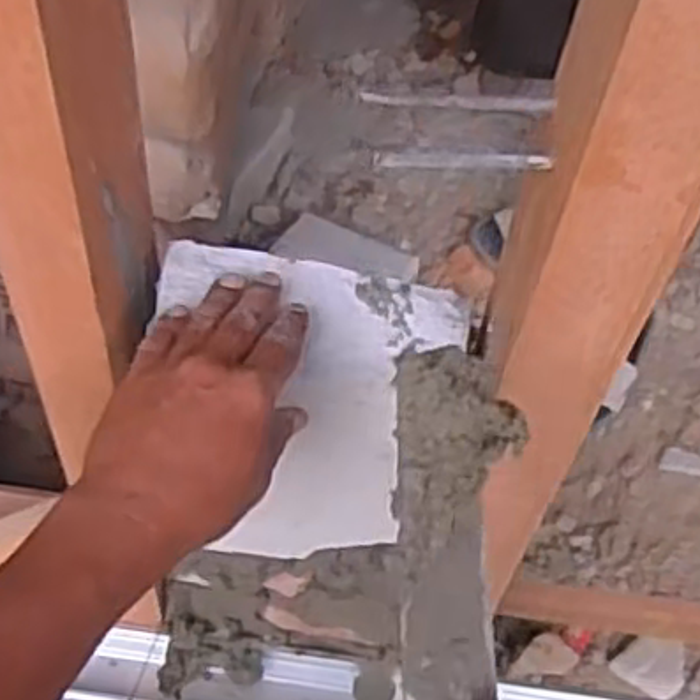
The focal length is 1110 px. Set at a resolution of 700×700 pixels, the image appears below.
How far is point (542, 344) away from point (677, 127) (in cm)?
13.0

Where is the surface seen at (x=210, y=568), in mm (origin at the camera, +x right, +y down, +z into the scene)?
(-103, 161, 796)

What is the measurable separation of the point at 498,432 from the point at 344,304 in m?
0.184

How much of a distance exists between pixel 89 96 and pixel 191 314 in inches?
5.20

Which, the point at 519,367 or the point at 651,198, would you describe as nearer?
the point at 651,198

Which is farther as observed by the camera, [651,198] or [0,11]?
[651,198]

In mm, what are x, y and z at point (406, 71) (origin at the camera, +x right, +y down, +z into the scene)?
(86, -442, 1893)

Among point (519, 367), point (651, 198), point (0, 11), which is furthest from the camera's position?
point (519, 367)

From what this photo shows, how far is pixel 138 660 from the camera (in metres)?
0.872

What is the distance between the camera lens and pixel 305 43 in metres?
1.898

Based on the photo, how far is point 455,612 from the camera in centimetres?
44.2

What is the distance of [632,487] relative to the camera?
60.23 inches

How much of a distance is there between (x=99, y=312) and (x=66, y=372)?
4.2cm

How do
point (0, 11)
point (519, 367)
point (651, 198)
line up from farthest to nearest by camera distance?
point (519, 367) > point (651, 198) > point (0, 11)

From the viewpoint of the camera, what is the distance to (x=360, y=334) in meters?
0.614

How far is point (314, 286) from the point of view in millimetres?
617

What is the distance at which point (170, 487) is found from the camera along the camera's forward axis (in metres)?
0.473

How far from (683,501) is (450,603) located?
3.816 ft

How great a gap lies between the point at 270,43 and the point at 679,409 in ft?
2.609

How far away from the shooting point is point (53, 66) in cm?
42.1

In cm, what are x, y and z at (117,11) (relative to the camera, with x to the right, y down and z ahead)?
(-10.4, -14.7, 50.7)

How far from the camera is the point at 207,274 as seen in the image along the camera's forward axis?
0.600 meters
